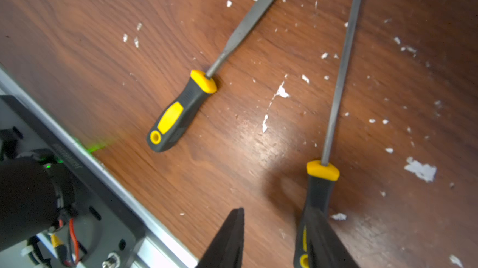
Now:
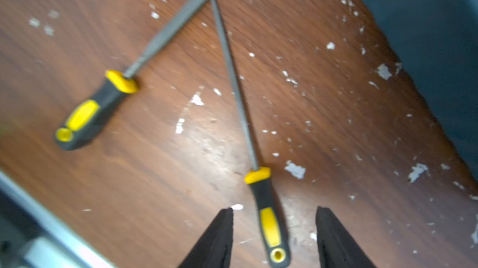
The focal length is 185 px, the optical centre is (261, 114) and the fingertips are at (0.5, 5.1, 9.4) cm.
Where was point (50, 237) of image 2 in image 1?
[155, 237]
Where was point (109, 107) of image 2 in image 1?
[192, 109]
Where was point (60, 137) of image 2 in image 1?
[152, 139]
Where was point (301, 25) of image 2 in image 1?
out of view
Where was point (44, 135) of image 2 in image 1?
[141, 142]
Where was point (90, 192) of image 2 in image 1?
[183, 197]
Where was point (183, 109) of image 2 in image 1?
[268, 104]
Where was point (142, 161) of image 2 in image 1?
[228, 164]
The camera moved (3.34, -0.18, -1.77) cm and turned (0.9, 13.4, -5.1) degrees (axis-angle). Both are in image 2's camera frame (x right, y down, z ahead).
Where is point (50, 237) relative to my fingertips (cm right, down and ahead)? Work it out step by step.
Same point in image 1: (155, 237)
Lens distortion: small
Corrected for the turn = (155, 237) rotated by (-0.9, -13.4, 5.1) degrees = (71, 252)
Shift in x = 71 - 50 = 21 px
Pixels from centre = 71 - 261 = -190 px
Depth = (focal length × move right - pixels from centre × move ahead) / shift = (185 × 3.34 - (-190) × (-1.77)) / 21 = (617.9 - 336.3) / 21 = 281.6 / 21 = 13.4 cm
Right of the camera ≈ -15.3 cm
Down from the camera ≈ 8.3 cm
Offset = (right, down, depth) - fingertips = (-15.3, 8.3, 13.4) - (0.5, 5.1, 9.4) = (-15.8, 3.2, 4.0) cm
If I closed now, would that point be between the fingertips? no
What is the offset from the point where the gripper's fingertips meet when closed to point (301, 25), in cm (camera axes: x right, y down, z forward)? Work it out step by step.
Same point in image 1: out of view, so can't triangulate
Depth ≈ 12.9 cm
Right of the camera ≈ 2.8 cm
Down from the camera ≈ -5.8 cm
Offset = (right, down, depth) - fingertips = (2.8, -5.8, 12.9) - (0.5, 5.1, 9.4) = (2.3, -10.9, 3.5) cm
If I closed now, would that point be between the fingertips? no
